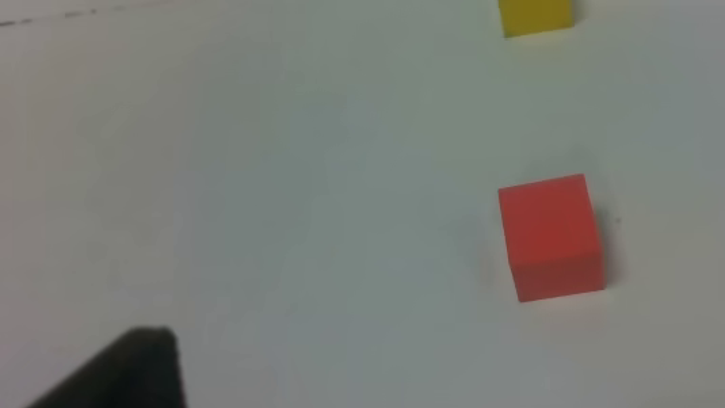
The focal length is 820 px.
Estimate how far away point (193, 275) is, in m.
0.421
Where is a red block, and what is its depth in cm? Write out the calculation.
Location: (549, 224)
Opposite edges: (542, 182), (563, 294)
Size in pixels = √((563 − 542)² + (294 − 182)²) = 114 px
True size ≈ 5.2 cm
Depth = focal length × true size ÷ size in pixels = 820 × 5.2 ÷ 114 = 37.4 cm
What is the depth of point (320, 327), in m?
0.393
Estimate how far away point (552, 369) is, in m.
0.365
